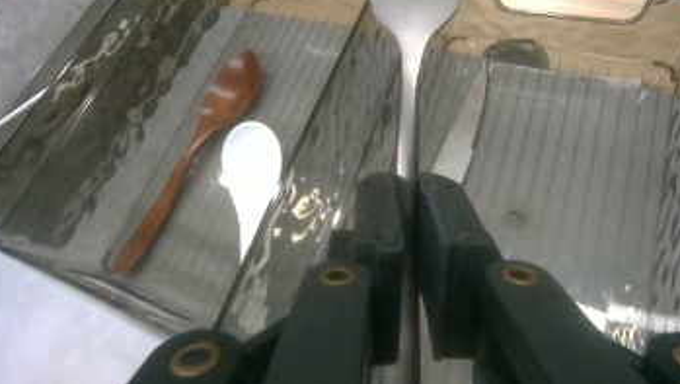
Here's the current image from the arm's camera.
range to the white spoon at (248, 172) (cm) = 28.7
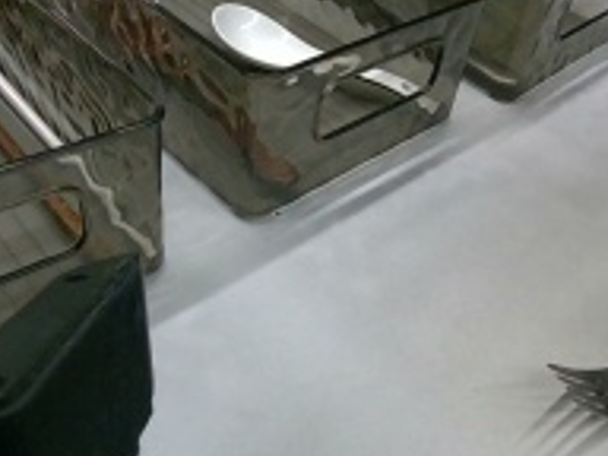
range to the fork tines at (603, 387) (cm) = 26.4
